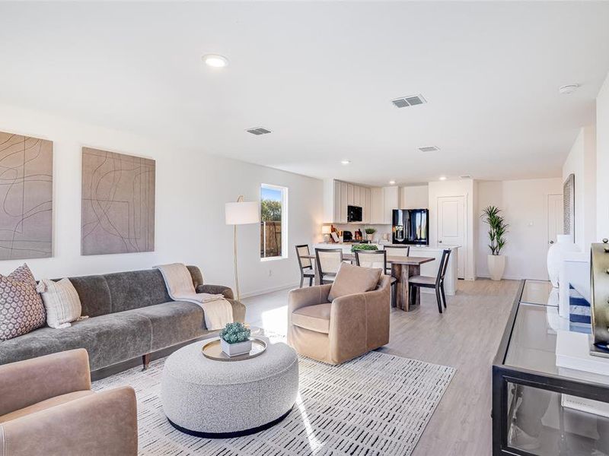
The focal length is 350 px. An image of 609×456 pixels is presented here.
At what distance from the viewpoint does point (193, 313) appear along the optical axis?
3.50m

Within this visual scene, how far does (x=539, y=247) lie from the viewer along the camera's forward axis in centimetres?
811

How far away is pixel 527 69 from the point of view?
8.34ft

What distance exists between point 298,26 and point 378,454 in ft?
8.10

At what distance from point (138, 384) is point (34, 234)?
190cm

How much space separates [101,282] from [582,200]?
523cm

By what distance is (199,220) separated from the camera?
5216 millimetres

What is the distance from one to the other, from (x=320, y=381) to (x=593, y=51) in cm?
303

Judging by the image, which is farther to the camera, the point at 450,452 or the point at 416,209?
the point at 416,209

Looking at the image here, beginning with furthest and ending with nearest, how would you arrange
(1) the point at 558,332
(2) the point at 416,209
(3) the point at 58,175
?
1. (2) the point at 416,209
2. (3) the point at 58,175
3. (1) the point at 558,332

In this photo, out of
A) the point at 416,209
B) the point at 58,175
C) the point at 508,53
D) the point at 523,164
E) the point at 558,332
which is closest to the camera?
the point at 558,332

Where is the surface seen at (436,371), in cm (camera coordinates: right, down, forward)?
(115, 125, 301)

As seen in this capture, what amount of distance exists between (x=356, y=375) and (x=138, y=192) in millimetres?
3352

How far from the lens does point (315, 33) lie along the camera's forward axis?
82.0 inches

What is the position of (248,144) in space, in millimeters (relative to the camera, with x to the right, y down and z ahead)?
(-780, -1165, 4852)

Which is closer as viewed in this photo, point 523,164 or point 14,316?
point 14,316

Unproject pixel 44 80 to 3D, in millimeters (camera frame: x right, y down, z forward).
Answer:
(-2065, -1171, 2770)

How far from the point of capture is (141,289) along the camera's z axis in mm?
3761

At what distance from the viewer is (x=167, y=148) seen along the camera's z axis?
4.78m

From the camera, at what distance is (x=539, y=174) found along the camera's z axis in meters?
7.47

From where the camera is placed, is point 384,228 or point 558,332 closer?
point 558,332

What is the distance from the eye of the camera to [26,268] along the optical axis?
9.66 ft

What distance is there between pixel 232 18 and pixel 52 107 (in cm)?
251
